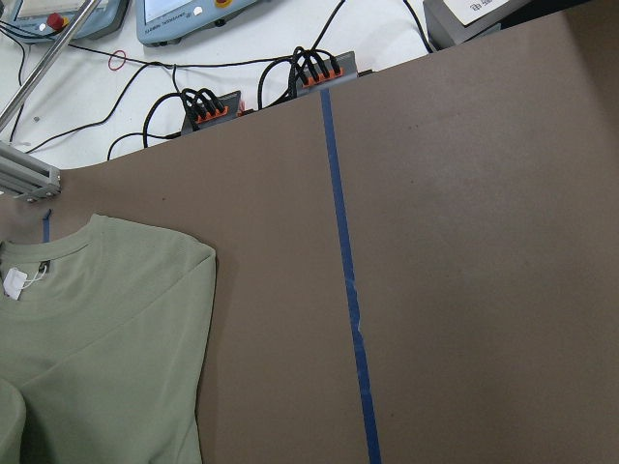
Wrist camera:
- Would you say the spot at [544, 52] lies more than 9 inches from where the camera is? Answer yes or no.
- yes
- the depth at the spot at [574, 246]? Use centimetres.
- Around 37.3 centimetres.
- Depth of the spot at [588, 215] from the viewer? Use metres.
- 0.376 metres.
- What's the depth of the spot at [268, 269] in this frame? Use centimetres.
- Depth: 46.5 centimetres.
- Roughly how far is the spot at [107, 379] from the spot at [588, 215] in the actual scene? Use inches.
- Around 19.8 inches, point to point.
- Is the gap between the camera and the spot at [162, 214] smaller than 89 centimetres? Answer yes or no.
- yes
